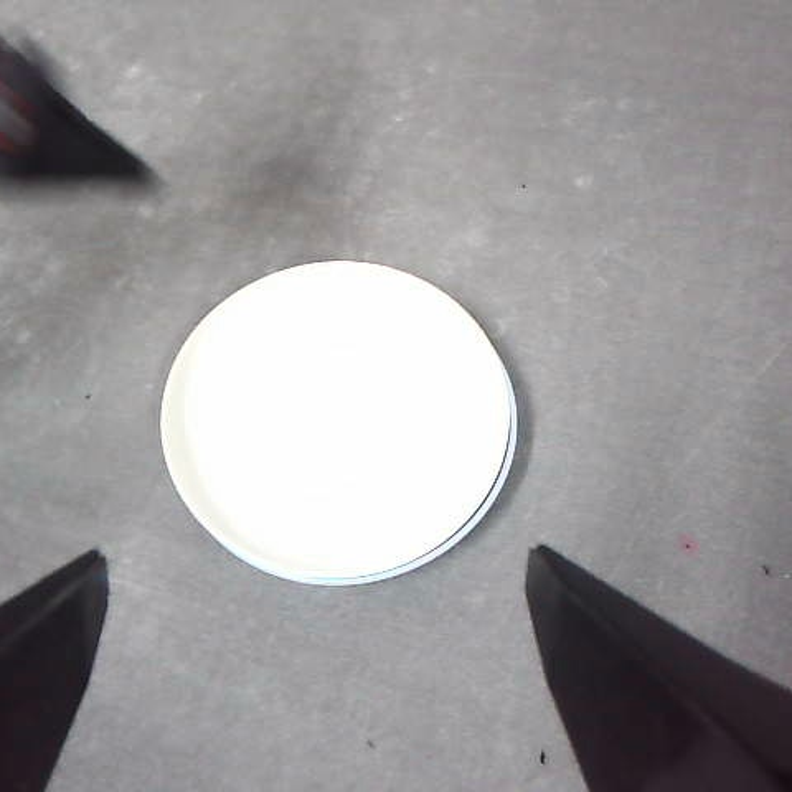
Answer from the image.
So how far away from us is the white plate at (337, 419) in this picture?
Approximately 460 mm.

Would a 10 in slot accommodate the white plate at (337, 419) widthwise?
yes

